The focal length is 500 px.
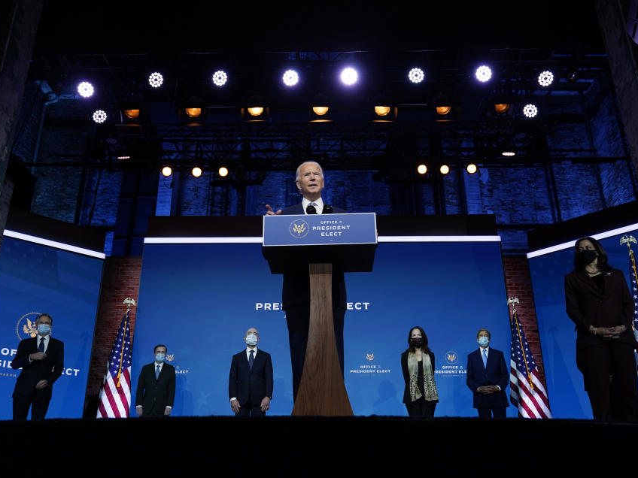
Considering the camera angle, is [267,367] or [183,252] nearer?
[267,367]

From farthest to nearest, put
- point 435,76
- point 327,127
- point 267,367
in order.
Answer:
point 327,127, point 435,76, point 267,367

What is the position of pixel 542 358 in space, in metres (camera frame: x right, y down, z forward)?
(3.82, 2.04, 8.60)

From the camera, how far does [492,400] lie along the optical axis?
5.74 meters

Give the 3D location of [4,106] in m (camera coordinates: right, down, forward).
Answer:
(-2.05, -0.87, 3.24)

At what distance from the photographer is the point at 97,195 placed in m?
12.3

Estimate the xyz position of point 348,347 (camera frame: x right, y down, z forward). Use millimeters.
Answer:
(481, 1766, 8115)

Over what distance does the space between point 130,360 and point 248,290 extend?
213cm

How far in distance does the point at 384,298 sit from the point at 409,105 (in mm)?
3171

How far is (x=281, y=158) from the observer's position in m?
9.70

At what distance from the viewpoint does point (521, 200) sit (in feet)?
39.6

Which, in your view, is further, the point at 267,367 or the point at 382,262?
the point at 382,262

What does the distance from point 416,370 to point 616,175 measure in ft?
28.1

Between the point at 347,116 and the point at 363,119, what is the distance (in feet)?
1.33

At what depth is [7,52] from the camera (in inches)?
129

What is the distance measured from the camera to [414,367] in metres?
5.30

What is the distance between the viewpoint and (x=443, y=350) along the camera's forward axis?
26.5 ft

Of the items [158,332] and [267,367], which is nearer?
[267,367]

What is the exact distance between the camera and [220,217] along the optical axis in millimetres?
8864

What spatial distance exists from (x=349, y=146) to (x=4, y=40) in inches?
366

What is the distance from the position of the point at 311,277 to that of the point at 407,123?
7.16 metres

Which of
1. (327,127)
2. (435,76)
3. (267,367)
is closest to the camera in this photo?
(267,367)

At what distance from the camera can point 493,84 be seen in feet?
26.2
